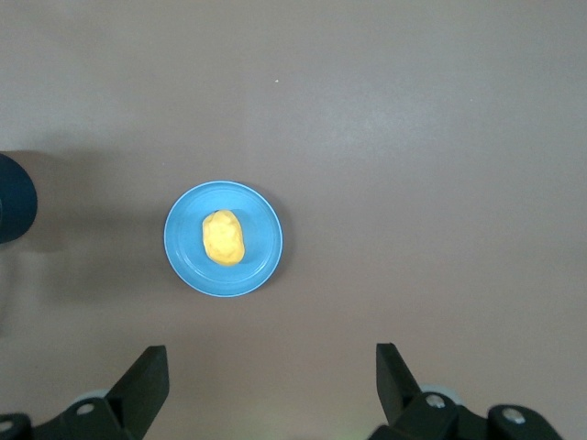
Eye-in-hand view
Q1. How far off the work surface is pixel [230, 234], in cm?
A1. 5

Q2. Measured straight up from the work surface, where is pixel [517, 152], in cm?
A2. 0

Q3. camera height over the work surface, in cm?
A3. 59

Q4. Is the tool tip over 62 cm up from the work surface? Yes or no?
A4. No

